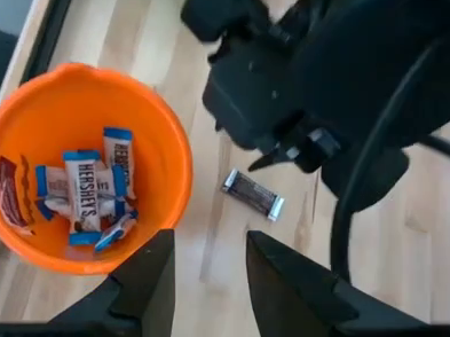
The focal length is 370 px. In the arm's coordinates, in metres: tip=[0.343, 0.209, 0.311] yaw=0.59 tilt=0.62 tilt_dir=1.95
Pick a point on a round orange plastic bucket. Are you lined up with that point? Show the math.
Round orange plastic bucket: pixel (52, 118)
Spot straight below the gripper: (145, 268)
Offset right in the image ≈ -0.096 m
Offset up in the image ≈ 0.134 m
Image right, in the arm's axes = (cos(yaw), sin(yaw)) = (cos(0.59), sin(0.59)) = (0.831, 0.556)
Image up, in the arm's axes = (-sin(yaw), cos(yaw)) = (-0.556, 0.831)
Move = offset right · image right + offset up · image up = -0.096 · (0.831, 0.556) + 0.134 · (-0.556, 0.831) = (-0.154, 0.058) m
Goal = tip + move = (0.343, 0.209) + (-0.154, 0.058) = (0.189, 0.267) m
Length of the move = √((-0.154)² + 0.058²) = 0.165 m
Lined up (within 0.02 m)? 0.165 ≥ 0.02, so no
